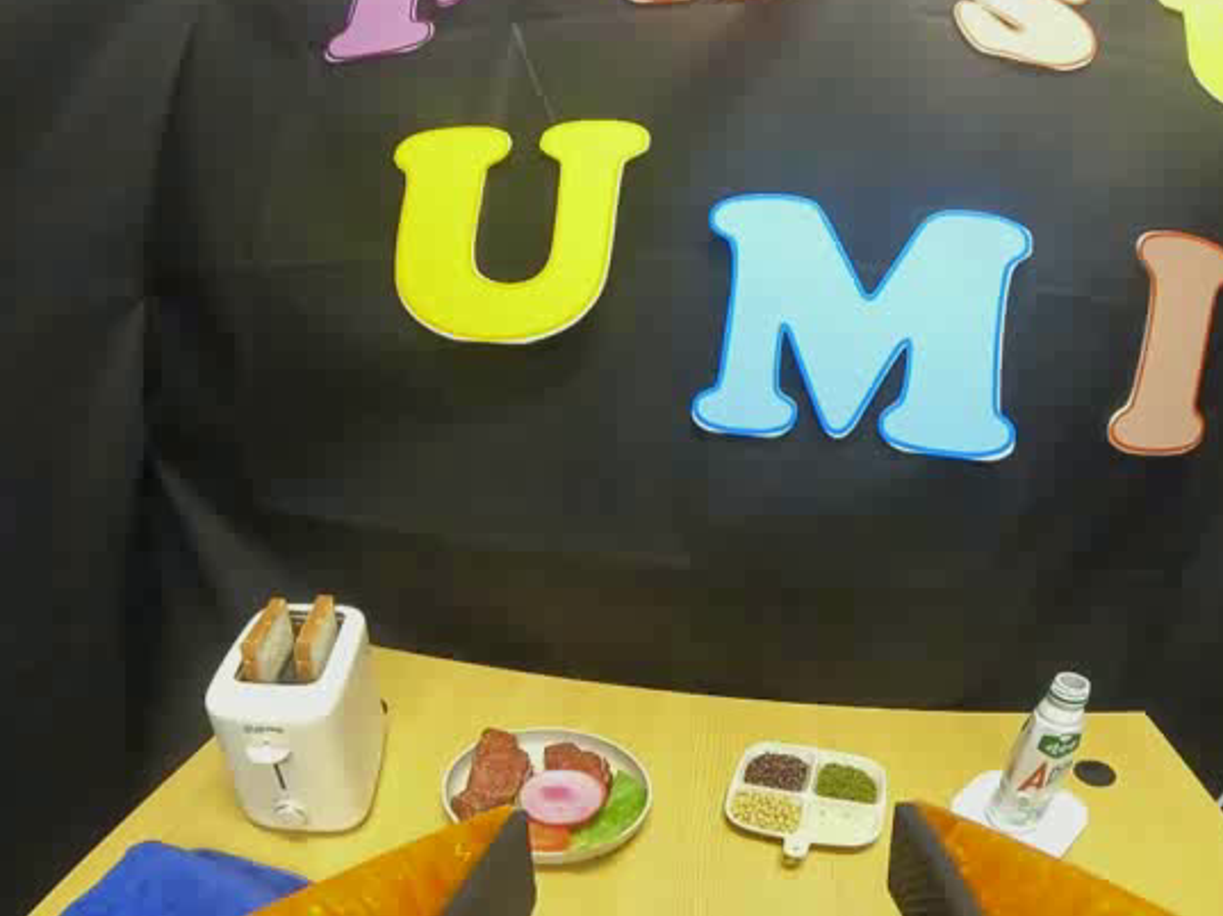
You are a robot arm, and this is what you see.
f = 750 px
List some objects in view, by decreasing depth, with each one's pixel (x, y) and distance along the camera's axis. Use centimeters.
colorful letter: [438, 281], 77.2 cm
colorful letter: [937, 311], 77.1 cm
plate of food: [800, 796], 70.2 cm
white divided food tray: [818, 821], 66.7 cm
plate of food: [584, 796], 63.7 cm
white bottle: [1046, 746], 63.4 cm
bread slice: [267, 650], 54.0 cm
white toaster: [299, 757], 49.8 cm

